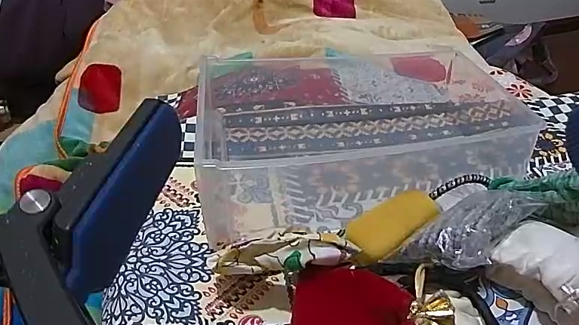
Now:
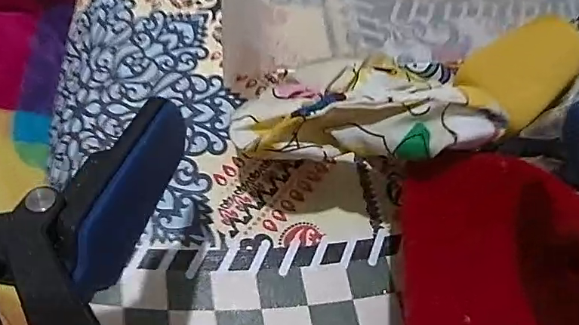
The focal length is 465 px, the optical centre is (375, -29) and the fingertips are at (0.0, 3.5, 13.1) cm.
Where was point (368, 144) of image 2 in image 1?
[272, 263]
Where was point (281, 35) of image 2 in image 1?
[244, 220]
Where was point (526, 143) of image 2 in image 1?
[385, 265]
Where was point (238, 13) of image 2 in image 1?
[211, 208]
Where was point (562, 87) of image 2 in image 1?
[408, 232]
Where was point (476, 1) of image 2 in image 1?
[380, 188]
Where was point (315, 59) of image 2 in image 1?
[260, 230]
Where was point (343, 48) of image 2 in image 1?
[281, 225]
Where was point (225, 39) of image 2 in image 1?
[206, 223]
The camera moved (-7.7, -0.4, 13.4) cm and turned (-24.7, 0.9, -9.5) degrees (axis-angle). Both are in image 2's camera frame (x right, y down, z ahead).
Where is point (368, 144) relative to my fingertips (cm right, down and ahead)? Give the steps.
In image 1: (272, 263)
Lens distortion: too large to triangulate
Depth ≈ 12.7 cm
Right of the camera ≈ -0.2 cm
Down from the camera ≈ 5.0 cm
Offset = (right, down, depth) − fingertips = (-0.2, 5.0, 12.7) − (0.0, 3.5, 13.1) = (-0.2, 1.5, -0.4) cm
Between the fingers? maybe
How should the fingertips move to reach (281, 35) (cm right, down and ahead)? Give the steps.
In image 1: (244, 220)
Lens distortion: too large to triangulate
Depth ≈ 17.5 cm
Right of the camera = (x − centre x) × depth ÷ focal length = (281 − 375) × 17.5 ÷ 465 = -3.5 cm
Down from the camera = (y − centre y) × depth ÷ focal length = (35 − (-29)) × 17.5 ÷ 465 = 2.4 cm
Offset = (right, down, depth) − fingertips = (-3.5, 2.4, 17.5) − (0.0, 3.5, 13.1) = (-3.5, -1.1, 4.4) cm
Between the fingers? no
